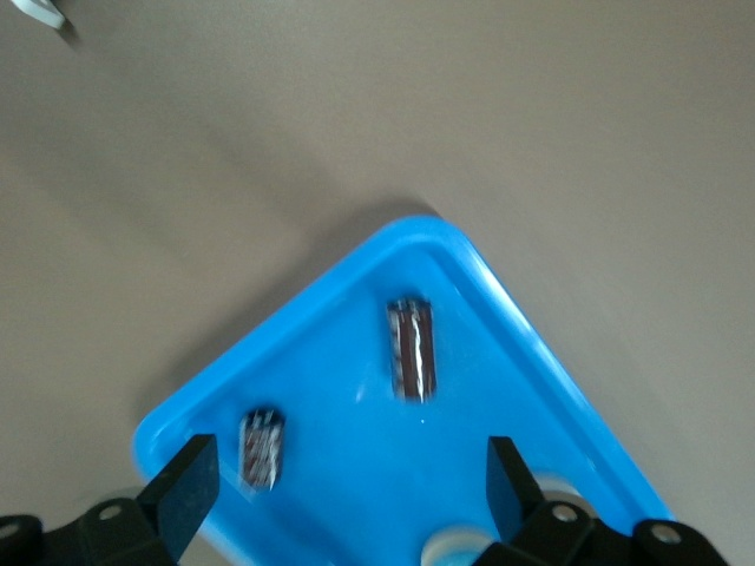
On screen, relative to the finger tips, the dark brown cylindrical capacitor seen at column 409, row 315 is higher.
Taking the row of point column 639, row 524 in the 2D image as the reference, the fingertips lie above it.
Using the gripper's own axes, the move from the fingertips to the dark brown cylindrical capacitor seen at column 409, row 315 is 1.1 inches to the right, 1.4 inches up and 4.6 inches forward.
